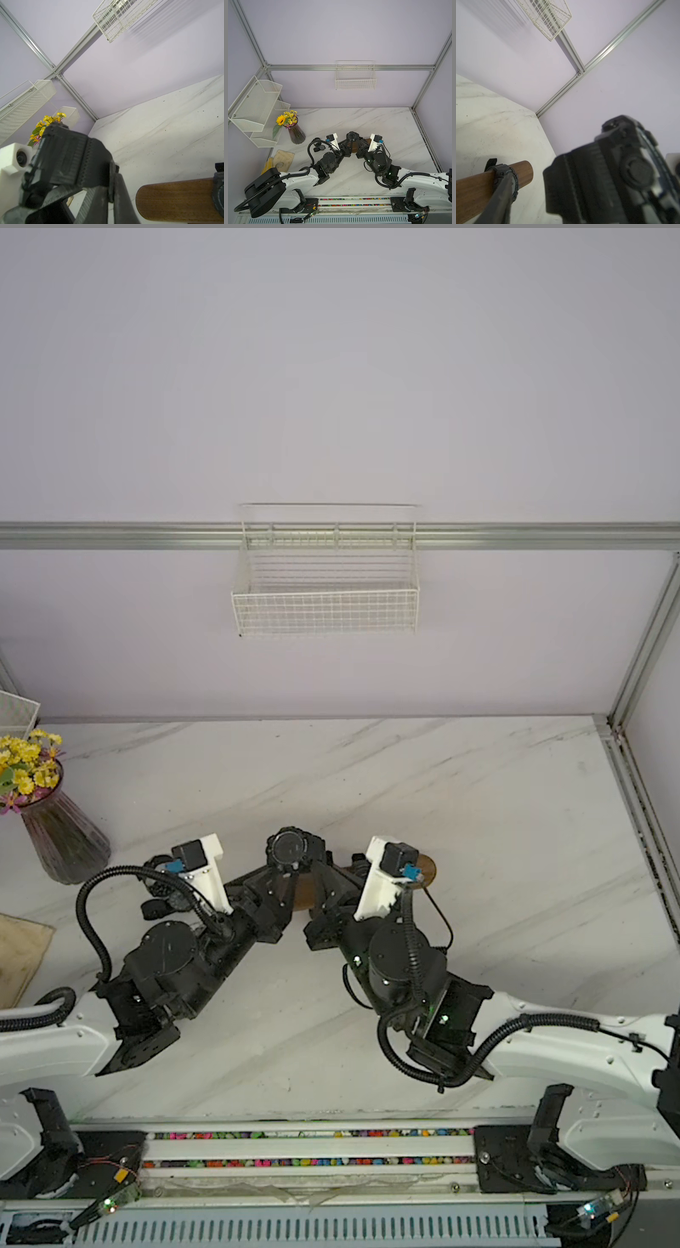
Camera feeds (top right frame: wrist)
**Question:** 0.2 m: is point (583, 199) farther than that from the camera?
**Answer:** no

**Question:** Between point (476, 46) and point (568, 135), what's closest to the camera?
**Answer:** point (476, 46)

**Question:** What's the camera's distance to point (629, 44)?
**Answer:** roughly 0.777 m

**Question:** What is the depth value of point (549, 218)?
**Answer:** roughly 0.386 m

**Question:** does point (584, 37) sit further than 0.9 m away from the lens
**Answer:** no

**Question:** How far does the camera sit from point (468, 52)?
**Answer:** roughly 0.393 m

